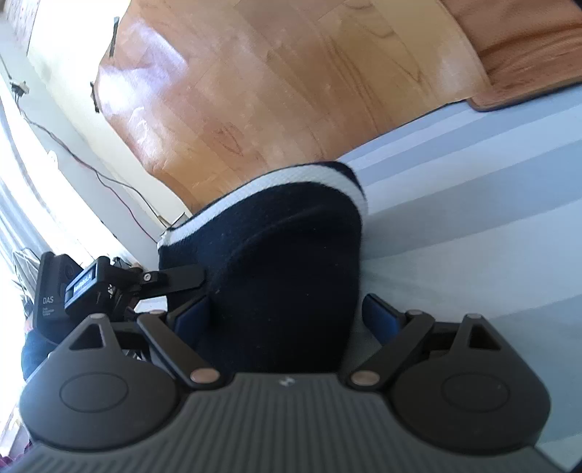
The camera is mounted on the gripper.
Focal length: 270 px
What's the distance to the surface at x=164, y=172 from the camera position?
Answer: Somewhere near 67.9 centimetres.
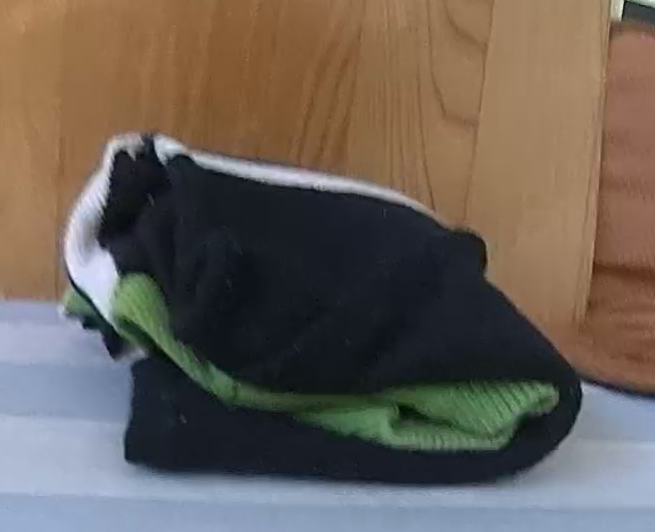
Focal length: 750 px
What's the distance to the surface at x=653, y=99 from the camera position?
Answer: Somewhere near 51.1 centimetres.
